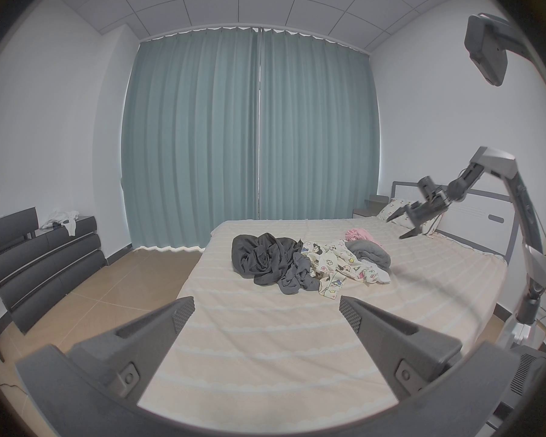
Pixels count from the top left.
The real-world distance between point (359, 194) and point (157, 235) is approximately 271 cm.
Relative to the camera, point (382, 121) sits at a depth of 170 cm.
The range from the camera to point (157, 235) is 166 cm.
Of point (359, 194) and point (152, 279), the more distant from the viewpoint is point (359, 194).
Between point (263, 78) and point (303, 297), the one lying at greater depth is point (263, 78).
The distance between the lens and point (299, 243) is 75 cm.
